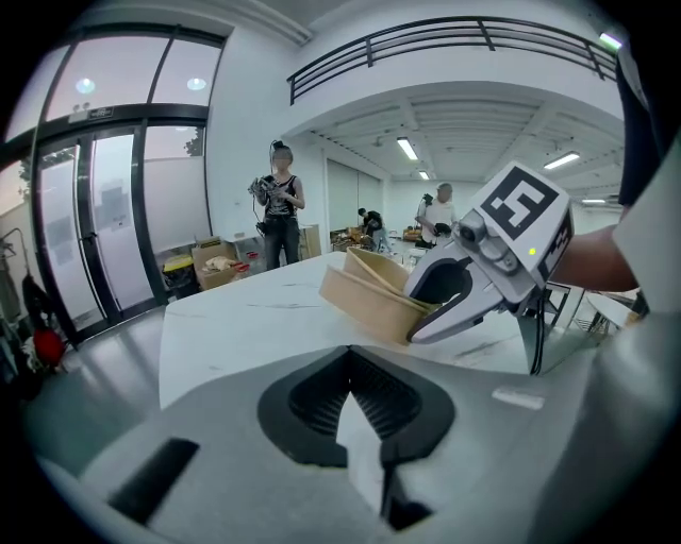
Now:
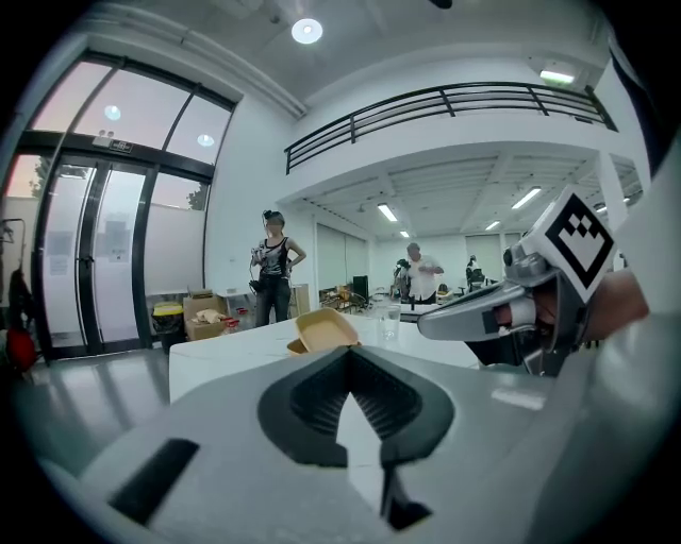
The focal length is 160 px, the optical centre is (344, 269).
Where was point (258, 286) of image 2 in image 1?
[265, 229]
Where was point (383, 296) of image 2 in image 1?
[395, 241]
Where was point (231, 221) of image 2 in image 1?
[232, 162]
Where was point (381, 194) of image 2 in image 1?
[401, 127]
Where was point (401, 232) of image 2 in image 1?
[421, 172]
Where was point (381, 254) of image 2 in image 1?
[397, 196]
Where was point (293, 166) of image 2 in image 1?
[298, 95]
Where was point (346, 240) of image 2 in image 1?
[359, 178]
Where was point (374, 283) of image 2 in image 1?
[387, 225]
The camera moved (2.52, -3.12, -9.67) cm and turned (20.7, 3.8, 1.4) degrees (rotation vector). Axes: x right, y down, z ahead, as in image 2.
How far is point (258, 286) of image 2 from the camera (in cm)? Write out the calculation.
Same point in image 1: (265, 229)
Lens distortion: small
With the camera's turn undone = (265, 229) rotated by (-20.7, -3.8, -1.4) degrees = (253, 289)
Disparity in x = 253 − 258 = -5 px, too small to triangulate
Depth by eye ≈ 155.9 cm
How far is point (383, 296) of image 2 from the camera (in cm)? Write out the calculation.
Same point in image 1: (395, 241)
Lens distortion: small
With the camera's turn undone = (395, 241) rotated by (-20.7, -3.8, -1.4) degrees = (384, 298)
Disparity in y = 298 − 296 = 2 px, too small to triangulate
Depth by eye ≈ 544.8 cm
